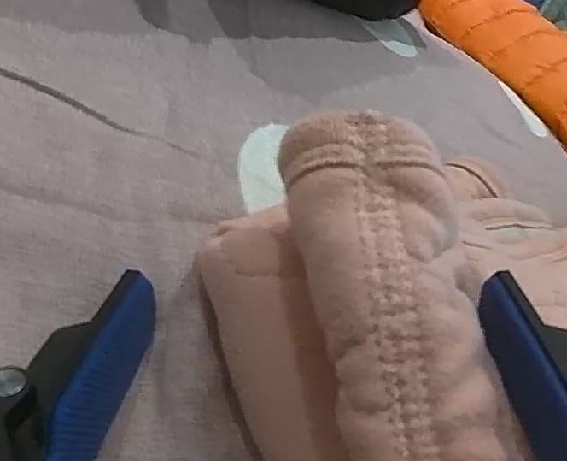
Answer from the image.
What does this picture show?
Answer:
A gripper with blue and black fingers is positioned around a folded, soft pink garment on a greyish cloth with pale spots.
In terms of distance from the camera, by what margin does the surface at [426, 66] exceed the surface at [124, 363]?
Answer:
The surface at [426, 66] is 23 cm farther back.
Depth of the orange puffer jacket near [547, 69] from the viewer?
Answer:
Close to 49 cm.
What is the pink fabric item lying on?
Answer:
It is lying on a greyish cloth with pale spots.
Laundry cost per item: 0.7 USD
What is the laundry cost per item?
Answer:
The laundry cost is 0.7 USD per item.
